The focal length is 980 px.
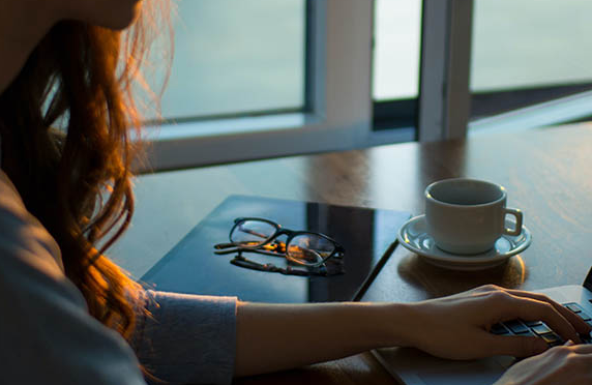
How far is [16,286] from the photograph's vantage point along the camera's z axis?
62 centimetres

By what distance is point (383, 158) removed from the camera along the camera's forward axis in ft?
4.65

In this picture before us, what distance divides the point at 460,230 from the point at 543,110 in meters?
1.46

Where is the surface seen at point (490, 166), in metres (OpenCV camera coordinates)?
(0.28, -0.04, 1.38)

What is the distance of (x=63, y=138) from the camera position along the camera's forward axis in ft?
3.19

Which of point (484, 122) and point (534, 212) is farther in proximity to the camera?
point (484, 122)

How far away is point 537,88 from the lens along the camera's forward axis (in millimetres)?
2447

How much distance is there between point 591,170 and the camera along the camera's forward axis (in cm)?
136

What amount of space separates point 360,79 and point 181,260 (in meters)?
1.19

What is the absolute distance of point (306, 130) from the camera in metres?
2.23

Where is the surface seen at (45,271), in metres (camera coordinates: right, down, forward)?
(-0.16, 0.05, 0.64)

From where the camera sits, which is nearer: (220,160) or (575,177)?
(575,177)

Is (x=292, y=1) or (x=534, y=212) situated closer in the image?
(x=534, y=212)

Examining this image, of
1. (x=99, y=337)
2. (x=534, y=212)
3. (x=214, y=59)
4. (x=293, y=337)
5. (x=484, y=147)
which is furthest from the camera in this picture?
(x=214, y=59)

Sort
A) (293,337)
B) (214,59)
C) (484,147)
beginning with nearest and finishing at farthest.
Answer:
(293,337) → (484,147) → (214,59)

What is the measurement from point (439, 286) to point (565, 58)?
5.22ft

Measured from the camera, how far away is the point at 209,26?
217 centimetres

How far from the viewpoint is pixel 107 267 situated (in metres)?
0.93

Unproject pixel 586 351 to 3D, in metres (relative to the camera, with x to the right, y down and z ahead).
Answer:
(0.25, 0.14, 0.83)

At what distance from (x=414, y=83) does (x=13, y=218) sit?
186 centimetres

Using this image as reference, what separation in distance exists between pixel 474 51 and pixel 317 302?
1.47 metres

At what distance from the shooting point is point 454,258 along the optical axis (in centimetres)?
106

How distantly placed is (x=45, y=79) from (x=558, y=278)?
57cm
